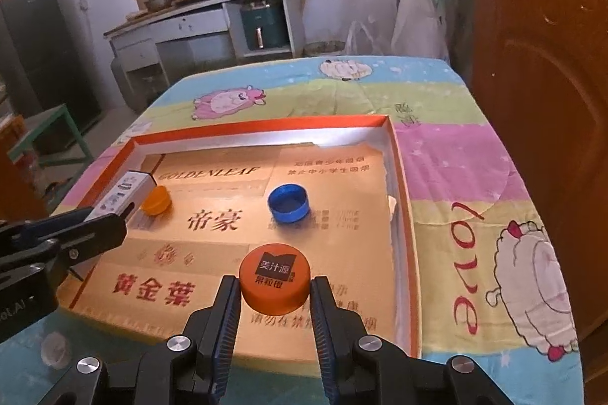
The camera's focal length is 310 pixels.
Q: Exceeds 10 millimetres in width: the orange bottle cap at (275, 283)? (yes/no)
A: yes
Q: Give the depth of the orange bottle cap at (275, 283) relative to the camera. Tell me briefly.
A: That's 118 millimetres.
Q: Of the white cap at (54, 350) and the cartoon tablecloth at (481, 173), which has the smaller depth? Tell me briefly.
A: The white cap, it seems.
